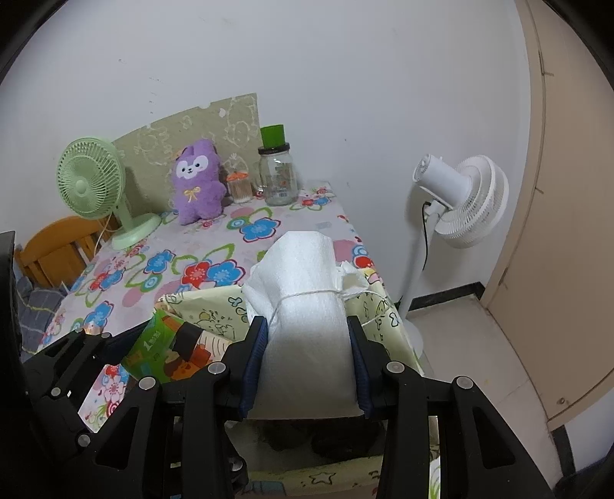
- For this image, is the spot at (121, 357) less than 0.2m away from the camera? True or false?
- True
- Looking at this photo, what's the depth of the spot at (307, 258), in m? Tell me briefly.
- From the lens, the spot at (307, 258) is about 0.104m away.
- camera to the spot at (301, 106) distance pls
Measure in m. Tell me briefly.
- In this image, the depth of the spot at (301, 106) is roughly 0.529m.
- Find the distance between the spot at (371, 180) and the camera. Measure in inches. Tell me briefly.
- The range from the camera to the spot at (371, 180) is 26.7in.
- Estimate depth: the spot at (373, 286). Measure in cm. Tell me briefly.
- From where the picture was taken, the spot at (373, 286) is about 17.8cm away.
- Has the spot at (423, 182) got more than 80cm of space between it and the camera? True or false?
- False
